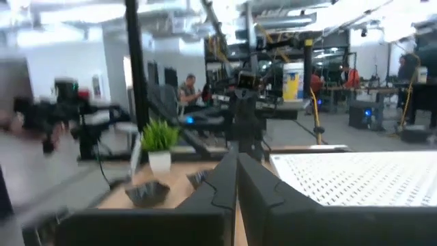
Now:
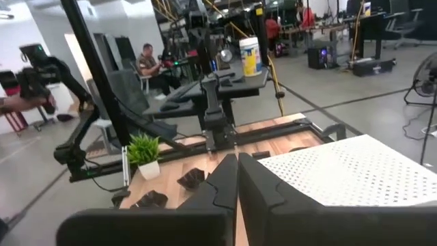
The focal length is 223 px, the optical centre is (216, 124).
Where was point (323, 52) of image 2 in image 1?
[367, 112]
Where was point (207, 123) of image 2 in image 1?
[235, 130]
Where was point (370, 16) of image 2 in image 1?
[425, 84]
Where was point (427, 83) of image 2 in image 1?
out of view
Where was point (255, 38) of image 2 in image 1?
[301, 64]
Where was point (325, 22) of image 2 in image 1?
[372, 84]
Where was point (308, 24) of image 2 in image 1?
[353, 84]
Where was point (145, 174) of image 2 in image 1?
[154, 166]
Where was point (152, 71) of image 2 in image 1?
[190, 99]
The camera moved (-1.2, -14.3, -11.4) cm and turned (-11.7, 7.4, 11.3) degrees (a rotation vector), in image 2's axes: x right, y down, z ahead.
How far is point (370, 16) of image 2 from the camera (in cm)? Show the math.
Same point in image 1: (425, 84)
Lens distortion: small
Without the rotation = (425, 84) rotated by (11.7, -7.4, -11.3) degrees = (374, 4)
Disparity in y = 4 − 16 = -12 px
Pixels from centre = 4 − 124 = -120 px
Depth = (focal length × move down − pixels from centre × move ahead) ÷ disparity = (223 × (-14.3) − (-120) × (-11.4)) ÷ (-12) = (-3188.9 − 1368) ÷ (-12) = -4556.9 ÷ (-12) = 379.7 cm
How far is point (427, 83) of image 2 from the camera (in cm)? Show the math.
Same point in image 1: out of view, so can't triangulate
Depth ≈ 252.3 cm
